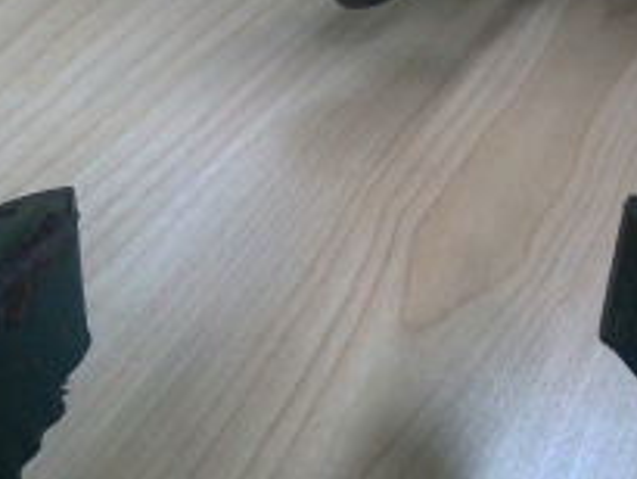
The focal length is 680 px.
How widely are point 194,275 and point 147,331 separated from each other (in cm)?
1.5

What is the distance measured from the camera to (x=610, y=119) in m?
0.18

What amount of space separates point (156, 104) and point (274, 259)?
0.05m

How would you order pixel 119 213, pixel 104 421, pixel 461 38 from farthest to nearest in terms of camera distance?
pixel 461 38 > pixel 119 213 > pixel 104 421

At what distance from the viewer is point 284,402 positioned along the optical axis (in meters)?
0.12

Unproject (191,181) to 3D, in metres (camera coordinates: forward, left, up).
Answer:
(0.143, 0.027, 0.012)

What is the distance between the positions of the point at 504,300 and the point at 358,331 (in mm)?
32

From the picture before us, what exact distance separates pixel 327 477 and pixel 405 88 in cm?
9.7

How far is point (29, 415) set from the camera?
76 mm

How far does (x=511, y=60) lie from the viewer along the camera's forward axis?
183 millimetres

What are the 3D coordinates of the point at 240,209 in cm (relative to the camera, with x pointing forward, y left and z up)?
(14.2, 1.7, 0.6)

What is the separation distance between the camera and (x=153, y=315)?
0.412ft

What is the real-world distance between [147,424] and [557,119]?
0.407 feet

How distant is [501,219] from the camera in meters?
0.15

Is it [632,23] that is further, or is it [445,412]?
[632,23]

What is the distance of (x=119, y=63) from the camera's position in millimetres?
158

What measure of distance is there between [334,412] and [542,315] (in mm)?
49

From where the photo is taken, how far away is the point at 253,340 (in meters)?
0.13

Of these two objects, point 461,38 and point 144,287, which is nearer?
point 144,287

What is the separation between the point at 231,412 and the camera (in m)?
0.12

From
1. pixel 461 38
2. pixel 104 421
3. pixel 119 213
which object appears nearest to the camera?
pixel 104 421

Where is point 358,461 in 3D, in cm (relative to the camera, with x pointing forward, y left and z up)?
(11.8, -0.7, -3.8)
